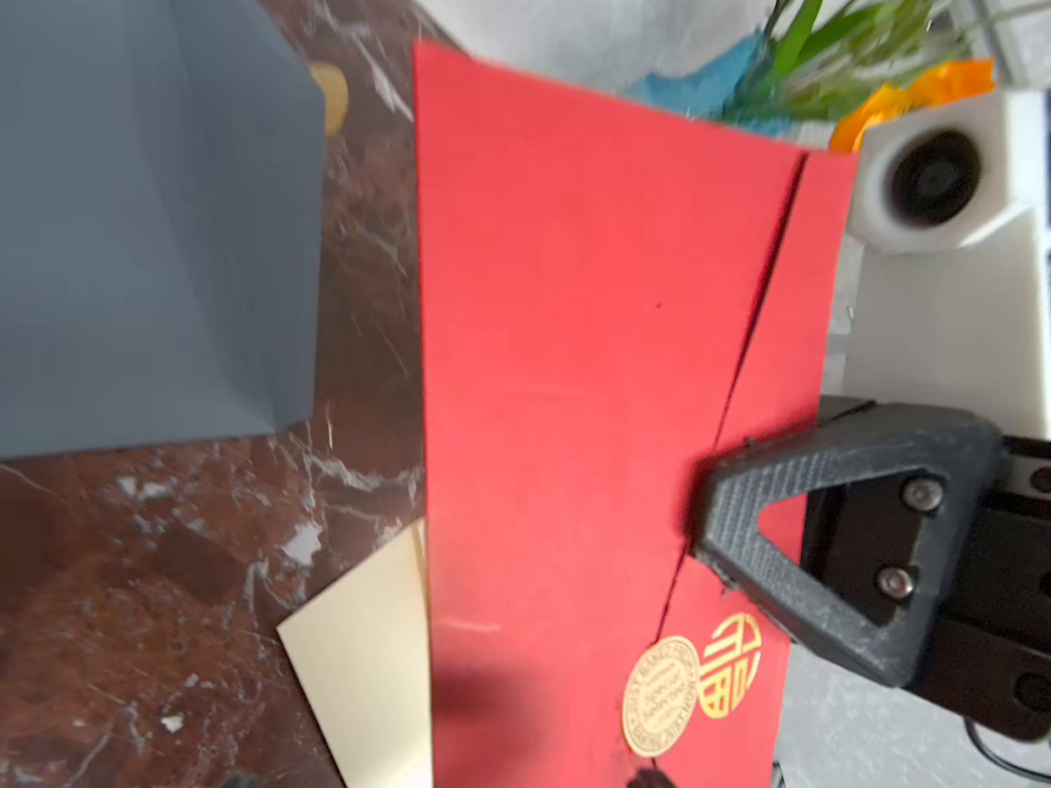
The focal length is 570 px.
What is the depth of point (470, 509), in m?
0.093
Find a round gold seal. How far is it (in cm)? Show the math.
Position in the image: (660, 694)
Opposite edges: (638, 754), (682, 637)
Size in the image = sqrt((682 - 638)^2 + (754 - 637)^2) = 125 px
Actual size ≈ 2.6 cm
Distance from the camera = focal length * actual size / size in the image = 570 * 2.6 / 125 = 11.9 cm
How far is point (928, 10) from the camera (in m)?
0.378
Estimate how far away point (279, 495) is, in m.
0.234
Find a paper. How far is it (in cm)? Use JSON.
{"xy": [355, 637], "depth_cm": 24.5}
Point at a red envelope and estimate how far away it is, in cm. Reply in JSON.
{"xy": [631, 238], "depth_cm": 9.9}
